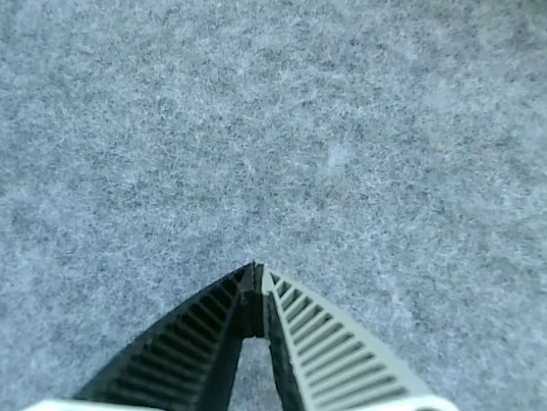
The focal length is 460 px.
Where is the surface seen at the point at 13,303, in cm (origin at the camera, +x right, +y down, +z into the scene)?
(-7.4, 2.8, 13.1)

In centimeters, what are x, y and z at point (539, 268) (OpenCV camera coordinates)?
(7.2, 1.7, 12.5)

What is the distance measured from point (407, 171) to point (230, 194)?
50mm

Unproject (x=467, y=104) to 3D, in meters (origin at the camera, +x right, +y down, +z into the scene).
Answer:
(0.054, -0.028, 0.129)

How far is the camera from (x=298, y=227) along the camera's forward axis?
0.129m

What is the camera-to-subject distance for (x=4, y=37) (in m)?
0.136

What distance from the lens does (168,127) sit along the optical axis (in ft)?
0.434

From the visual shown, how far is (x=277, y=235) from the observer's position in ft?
0.422

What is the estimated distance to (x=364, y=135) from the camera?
0.130 meters

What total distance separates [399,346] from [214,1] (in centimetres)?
11.0

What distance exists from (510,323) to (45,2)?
160mm

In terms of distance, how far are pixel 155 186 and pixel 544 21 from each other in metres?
0.120

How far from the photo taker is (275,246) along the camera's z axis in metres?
0.129

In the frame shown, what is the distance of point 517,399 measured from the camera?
0.403 feet

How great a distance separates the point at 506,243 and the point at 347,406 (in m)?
0.073

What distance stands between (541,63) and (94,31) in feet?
0.420

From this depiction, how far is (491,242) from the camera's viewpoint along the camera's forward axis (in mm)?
126

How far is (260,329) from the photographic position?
0.117m
